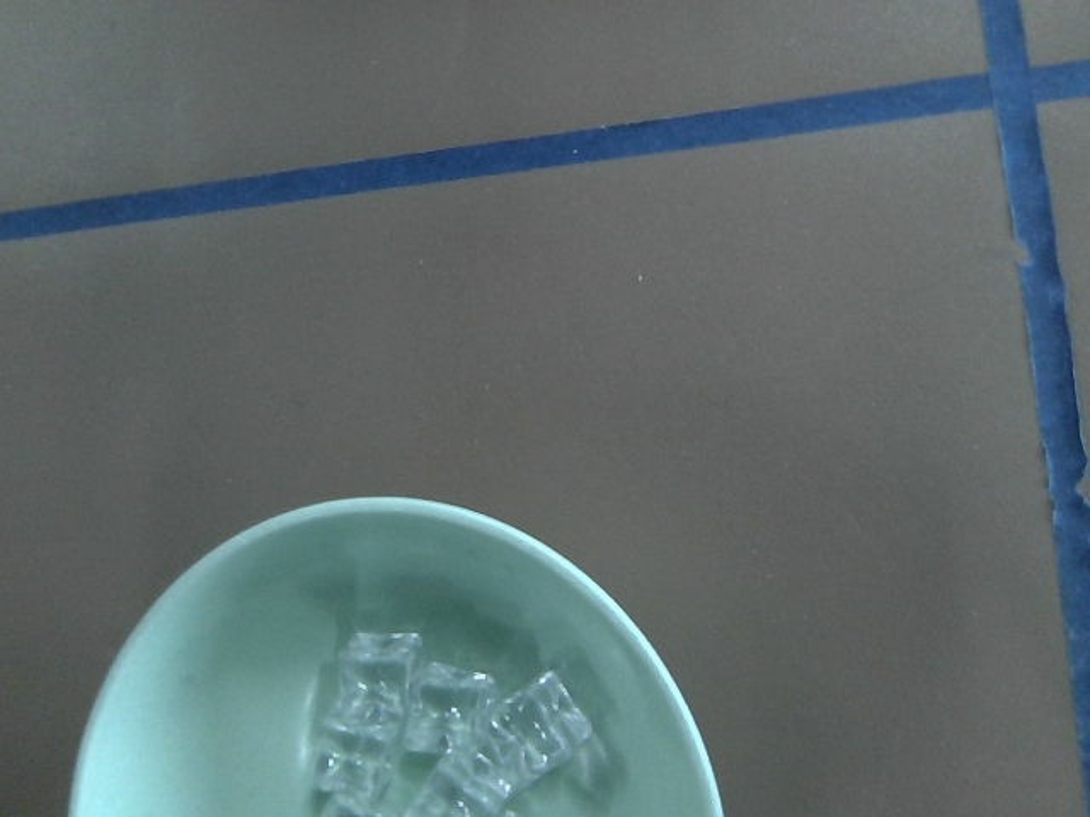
Judging by the photo, is the ice at (448, 697) more to the left or more to the right than the light blue cup at (210, 705)?

Right.

Does the width of the ice at (448, 697) fall short of 3 cm? True or false?

True.

